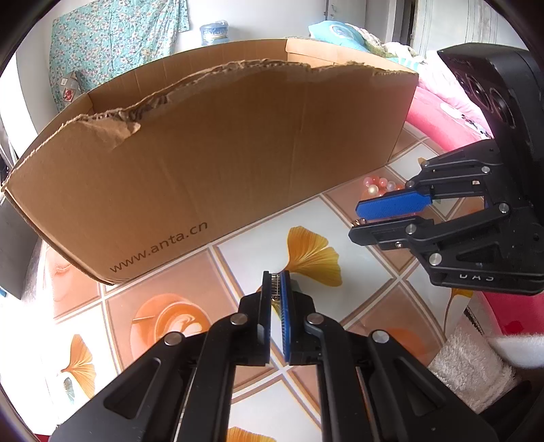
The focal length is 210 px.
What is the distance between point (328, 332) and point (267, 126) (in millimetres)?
97

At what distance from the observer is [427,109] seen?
269 mm

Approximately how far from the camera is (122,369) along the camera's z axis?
8.7cm

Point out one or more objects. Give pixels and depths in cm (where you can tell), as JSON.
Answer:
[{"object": "blue water jug", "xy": [214, 31]}, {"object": "big torn cardboard box", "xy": [211, 163], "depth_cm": 9.7}, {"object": "floral cloth", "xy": [112, 44]}]

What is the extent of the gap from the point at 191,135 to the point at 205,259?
8.7 cm

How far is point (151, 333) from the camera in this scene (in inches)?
4.18

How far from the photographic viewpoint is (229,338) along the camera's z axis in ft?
0.216

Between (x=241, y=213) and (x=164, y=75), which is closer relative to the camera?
(x=241, y=213)

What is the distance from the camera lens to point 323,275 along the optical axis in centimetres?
13.2

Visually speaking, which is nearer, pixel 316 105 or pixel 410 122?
pixel 316 105

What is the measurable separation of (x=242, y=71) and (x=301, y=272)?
0.388ft

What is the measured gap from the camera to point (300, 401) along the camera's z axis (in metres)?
0.085

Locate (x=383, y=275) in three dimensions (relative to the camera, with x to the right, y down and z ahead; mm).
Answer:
(77, 33, 130)

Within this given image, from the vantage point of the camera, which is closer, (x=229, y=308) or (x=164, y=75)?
(x=229, y=308)

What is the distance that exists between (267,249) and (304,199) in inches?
2.12

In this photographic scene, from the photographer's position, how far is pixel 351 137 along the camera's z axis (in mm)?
137

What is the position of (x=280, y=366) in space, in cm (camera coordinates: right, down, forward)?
(0.4, 7.6, 9.8)

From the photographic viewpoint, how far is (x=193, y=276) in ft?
0.432
